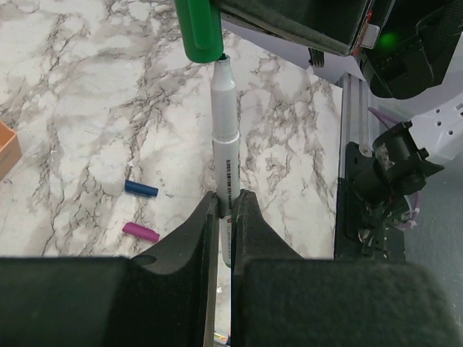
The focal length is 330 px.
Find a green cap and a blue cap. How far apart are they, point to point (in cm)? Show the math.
Green cap: at (200, 21), depth ~ 8.1 cm
Blue cap: at (135, 188), depth ~ 39.8 cm
Offset across the image ~ 14.1 cm
Depth offset = 39.8 - 8.1 = 31.7 cm
Total distance = sqrt(offset across the image**2 + depth offset**2) = sqrt(14.1**2 + 31.7**2) = 34.7 cm
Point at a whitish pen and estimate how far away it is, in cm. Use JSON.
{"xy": [226, 134], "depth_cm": 10.8}
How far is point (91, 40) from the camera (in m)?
0.509
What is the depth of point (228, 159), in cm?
11.6
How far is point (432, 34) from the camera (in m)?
0.230
